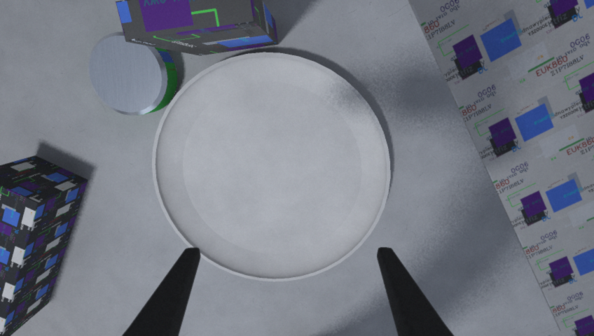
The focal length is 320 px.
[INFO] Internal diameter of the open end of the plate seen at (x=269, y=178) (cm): 26.9 centimetres
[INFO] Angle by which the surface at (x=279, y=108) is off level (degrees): 0 degrees
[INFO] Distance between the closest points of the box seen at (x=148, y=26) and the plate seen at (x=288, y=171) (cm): 0.7 centimetres
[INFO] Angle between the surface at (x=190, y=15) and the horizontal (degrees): 0 degrees
